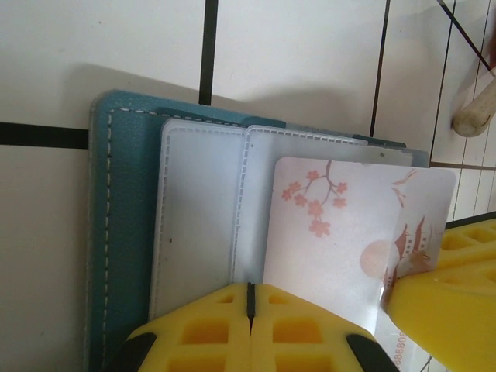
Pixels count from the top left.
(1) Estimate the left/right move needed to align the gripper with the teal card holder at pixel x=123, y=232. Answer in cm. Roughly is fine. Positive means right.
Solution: -3
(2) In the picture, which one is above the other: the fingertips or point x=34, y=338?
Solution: the fingertips
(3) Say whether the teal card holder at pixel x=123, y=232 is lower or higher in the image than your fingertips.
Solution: higher
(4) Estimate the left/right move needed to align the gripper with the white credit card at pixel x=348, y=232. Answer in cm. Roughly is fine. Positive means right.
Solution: 3
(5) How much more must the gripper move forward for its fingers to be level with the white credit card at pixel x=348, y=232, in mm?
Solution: 7
